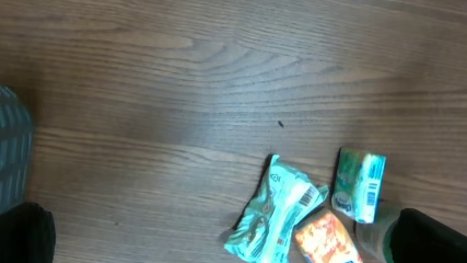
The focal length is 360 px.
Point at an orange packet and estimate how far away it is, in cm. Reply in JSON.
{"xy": [323, 240], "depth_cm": 40.4}
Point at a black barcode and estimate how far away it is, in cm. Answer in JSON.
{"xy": [311, 192], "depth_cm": 40.3}
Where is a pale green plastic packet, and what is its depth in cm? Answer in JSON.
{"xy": [289, 195], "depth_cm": 39.7}
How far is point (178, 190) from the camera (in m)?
0.409
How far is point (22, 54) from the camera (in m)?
0.387
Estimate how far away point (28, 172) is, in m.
0.387
